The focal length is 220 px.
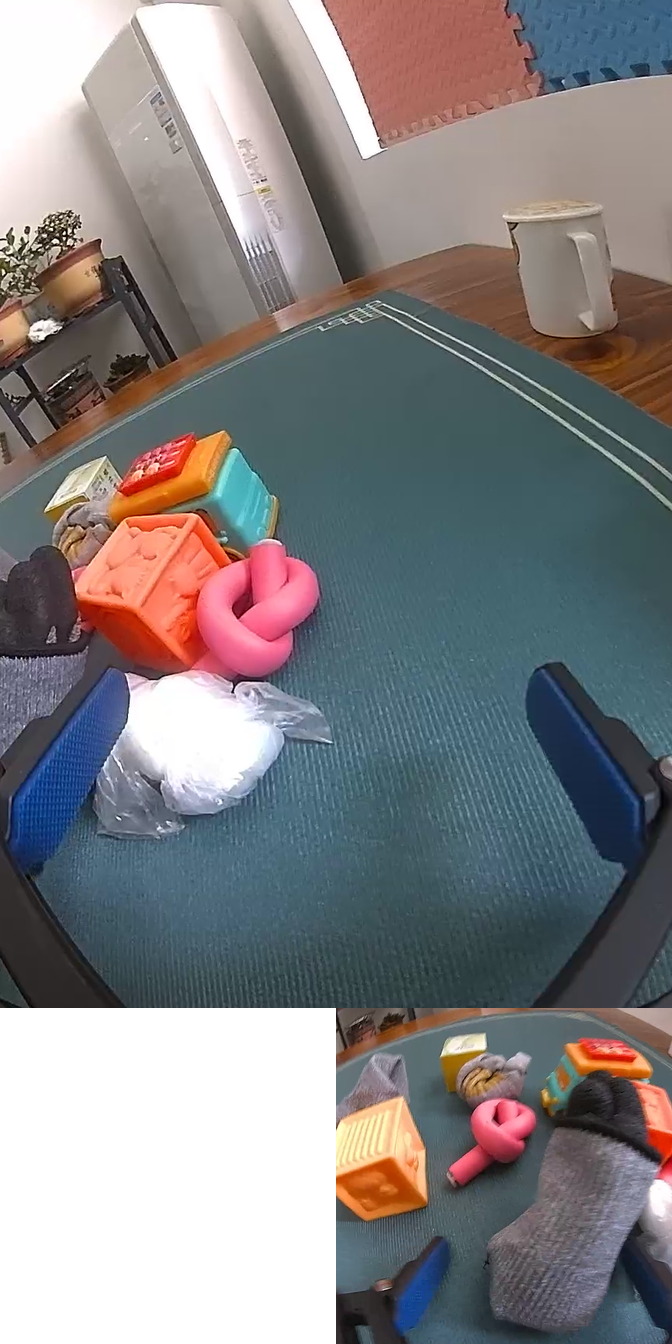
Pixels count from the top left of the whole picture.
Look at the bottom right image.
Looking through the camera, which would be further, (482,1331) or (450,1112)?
(450,1112)

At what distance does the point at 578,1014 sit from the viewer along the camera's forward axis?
1.197ft

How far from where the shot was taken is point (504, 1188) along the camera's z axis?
12.6 cm

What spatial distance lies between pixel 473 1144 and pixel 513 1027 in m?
0.27

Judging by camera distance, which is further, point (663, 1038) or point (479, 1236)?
point (663, 1038)

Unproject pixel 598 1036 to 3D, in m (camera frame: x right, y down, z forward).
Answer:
(0.142, -0.222, 0.279)

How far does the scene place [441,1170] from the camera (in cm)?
13.6

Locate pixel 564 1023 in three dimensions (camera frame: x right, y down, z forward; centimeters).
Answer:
(9.7, -26.6, 31.4)

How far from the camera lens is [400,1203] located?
4.55 inches

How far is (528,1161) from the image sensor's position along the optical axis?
136 millimetres

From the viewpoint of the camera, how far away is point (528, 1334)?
0.08 m

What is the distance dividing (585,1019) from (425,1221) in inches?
17.97

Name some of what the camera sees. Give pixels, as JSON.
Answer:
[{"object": "grey sock", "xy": [568, 1227]}, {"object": "orange-red block", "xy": [659, 1115]}]

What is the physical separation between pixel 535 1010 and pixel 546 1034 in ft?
0.61

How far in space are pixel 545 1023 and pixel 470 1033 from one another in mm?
129

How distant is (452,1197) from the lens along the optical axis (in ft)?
0.41

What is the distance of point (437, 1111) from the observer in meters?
0.17

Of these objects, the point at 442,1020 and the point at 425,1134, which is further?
the point at 442,1020
